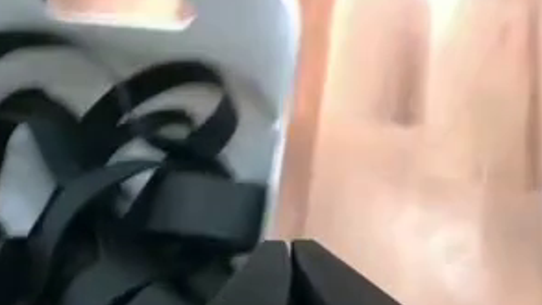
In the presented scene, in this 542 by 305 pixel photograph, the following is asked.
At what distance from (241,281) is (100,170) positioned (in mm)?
127

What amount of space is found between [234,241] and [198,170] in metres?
0.039

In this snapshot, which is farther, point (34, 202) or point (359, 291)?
point (34, 202)

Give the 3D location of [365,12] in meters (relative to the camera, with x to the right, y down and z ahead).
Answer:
(0.043, -0.065, 0.281)

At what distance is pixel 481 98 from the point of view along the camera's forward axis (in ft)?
0.848

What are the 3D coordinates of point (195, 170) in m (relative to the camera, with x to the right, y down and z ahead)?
(-0.026, 0.006, 0.202)

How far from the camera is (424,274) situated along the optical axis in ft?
0.747

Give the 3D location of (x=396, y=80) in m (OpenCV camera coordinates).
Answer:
(0.054, -0.031, 0.264)

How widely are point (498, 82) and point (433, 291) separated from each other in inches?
3.79

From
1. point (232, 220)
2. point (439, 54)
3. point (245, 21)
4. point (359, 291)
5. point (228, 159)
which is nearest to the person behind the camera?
point (359, 291)

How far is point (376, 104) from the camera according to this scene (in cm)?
26.0

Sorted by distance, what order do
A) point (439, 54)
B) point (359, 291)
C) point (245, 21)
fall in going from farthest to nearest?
point (439, 54) > point (245, 21) > point (359, 291)

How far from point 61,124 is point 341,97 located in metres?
0.117

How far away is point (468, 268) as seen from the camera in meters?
0.228

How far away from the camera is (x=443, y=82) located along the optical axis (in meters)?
0.263

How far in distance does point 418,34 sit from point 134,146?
0.139m

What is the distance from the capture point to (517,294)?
22.3 cm

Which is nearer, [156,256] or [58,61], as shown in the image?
[156,256]

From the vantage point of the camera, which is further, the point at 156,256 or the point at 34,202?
the point at 34,202

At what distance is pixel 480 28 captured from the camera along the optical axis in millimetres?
273

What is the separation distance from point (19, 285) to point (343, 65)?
162 mm

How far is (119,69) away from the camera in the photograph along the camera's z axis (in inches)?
9.28

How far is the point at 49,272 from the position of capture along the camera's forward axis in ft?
0.601
